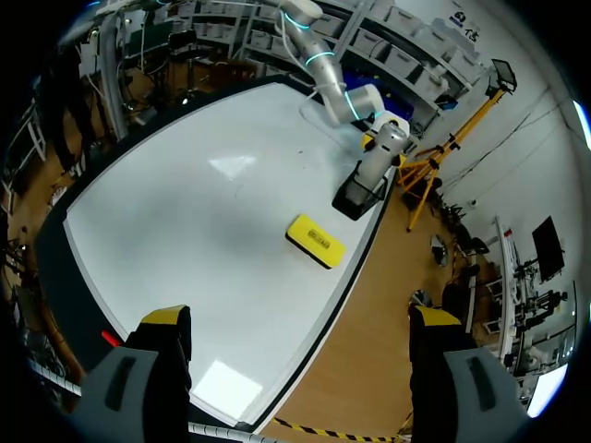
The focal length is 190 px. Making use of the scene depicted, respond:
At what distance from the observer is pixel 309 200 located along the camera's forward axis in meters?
0.418

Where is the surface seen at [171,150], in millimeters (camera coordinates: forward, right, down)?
(358, -302, -175)

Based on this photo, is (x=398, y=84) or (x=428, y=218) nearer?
(x=398, y=84)

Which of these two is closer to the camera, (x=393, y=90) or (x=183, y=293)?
(x=183, y=293)

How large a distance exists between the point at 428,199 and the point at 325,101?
2.296m

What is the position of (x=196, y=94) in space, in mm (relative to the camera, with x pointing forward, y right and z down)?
(1463, -1080, -1362)

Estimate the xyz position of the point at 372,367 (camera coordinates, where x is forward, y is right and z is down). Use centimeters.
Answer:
(100.7, 49.5, 97.4)

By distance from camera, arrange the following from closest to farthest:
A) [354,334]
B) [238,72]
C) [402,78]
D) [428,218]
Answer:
[354,334]
[402,78]
[238,72]
[428,218]

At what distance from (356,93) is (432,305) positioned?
6.025 ft

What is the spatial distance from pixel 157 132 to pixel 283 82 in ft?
1.845

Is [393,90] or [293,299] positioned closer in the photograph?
[293,299]

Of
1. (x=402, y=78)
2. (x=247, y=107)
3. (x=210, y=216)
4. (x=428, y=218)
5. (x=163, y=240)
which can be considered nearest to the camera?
(x=163, y=240)

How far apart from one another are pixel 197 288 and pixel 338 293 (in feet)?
0.818

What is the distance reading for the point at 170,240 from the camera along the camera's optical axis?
0.930 feet

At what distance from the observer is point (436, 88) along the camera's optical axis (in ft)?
3.434

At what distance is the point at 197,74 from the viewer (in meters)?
1.384

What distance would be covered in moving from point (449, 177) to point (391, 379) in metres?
2.388

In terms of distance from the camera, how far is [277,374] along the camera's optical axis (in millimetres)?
245

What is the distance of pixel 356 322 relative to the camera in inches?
44.76

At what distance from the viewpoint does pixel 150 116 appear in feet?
2.646

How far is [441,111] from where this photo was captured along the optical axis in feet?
3.829

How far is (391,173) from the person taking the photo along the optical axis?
1.935 feet

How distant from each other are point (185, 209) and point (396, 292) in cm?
151.5
